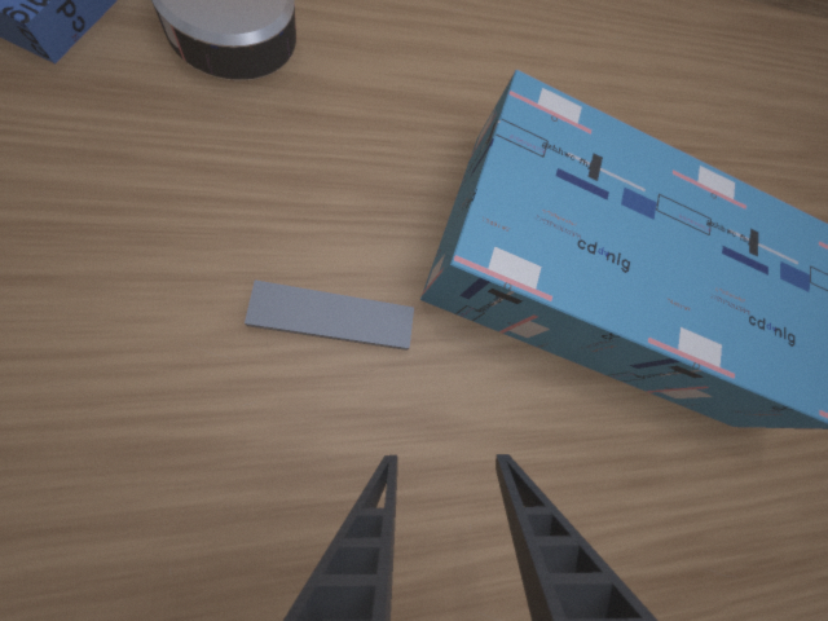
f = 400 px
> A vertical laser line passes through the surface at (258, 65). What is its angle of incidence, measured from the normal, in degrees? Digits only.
90
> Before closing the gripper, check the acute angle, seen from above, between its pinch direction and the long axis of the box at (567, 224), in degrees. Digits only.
20
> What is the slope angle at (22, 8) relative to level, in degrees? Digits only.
0
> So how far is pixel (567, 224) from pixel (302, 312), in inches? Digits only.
6.3
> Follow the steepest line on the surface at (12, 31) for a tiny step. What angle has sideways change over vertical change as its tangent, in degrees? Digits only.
0
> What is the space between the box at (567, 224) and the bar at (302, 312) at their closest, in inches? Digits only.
0.4
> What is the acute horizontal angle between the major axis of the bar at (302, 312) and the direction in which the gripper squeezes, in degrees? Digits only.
7
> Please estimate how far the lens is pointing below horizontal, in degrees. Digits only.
70
